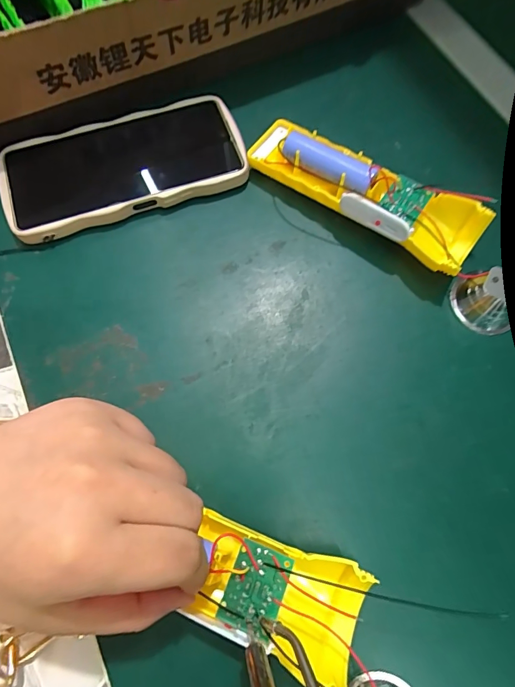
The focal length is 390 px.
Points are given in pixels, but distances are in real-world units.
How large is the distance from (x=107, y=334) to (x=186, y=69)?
0.688 feet

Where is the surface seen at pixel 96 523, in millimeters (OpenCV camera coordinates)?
(-51, 57, 124)

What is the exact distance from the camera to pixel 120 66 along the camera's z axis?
0.898 feet

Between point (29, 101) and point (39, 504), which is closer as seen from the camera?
point (39, 504)

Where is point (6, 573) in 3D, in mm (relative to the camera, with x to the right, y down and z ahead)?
(-77, 71, 121)

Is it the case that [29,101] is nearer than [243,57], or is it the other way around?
[29,101]

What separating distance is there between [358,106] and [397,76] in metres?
0.04

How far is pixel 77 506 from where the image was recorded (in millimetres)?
124

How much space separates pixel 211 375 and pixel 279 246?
0.10 meters

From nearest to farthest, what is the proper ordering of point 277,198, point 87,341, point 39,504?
point 39,504
point 87,341
point 277,198

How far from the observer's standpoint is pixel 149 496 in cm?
13.9

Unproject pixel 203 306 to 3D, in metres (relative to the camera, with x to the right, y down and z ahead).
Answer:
(-0.035, -0.025, 0.259)

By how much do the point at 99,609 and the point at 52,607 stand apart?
0.02m

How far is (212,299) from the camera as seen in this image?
0.26m

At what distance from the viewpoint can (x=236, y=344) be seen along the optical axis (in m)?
0.25

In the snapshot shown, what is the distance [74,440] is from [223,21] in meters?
0.30

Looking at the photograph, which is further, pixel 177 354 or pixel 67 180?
pixel 67 180

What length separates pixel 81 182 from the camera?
33.4 centimetres

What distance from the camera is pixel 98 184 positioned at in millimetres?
341

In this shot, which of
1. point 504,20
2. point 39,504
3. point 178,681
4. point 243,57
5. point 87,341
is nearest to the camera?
point 39,504

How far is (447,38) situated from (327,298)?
277 mm

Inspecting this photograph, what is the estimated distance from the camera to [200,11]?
262 millimetres

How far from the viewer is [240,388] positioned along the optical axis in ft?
0.78
